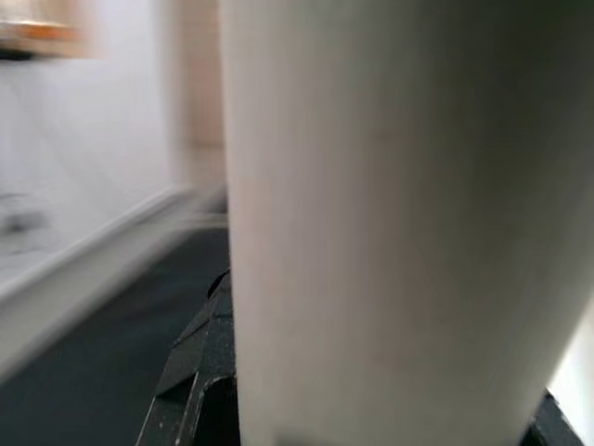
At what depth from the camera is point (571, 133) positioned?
1.67 inches

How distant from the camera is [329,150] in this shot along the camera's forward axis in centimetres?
4.4

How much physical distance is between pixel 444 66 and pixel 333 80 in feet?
0.04

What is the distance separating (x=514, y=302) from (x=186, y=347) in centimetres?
5.3

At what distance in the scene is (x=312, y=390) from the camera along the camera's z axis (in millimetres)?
58

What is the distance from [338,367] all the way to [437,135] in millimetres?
35

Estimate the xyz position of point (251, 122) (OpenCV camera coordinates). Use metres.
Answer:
(-0.006, -0.013, 0.051)

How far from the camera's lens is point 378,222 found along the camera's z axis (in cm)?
4.5

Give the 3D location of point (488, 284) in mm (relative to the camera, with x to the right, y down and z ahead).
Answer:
(24, 8, 46)

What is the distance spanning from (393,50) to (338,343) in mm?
38

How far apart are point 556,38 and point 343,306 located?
0.127ft

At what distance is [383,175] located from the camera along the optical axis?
0.04m

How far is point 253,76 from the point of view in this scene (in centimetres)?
4.8

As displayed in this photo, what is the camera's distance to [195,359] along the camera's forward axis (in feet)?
0.20

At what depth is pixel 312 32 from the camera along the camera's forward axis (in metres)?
0.04

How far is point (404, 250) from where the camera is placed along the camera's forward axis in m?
0.04

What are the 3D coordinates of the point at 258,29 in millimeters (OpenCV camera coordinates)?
(-5, -23, 45)

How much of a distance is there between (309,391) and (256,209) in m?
0.03
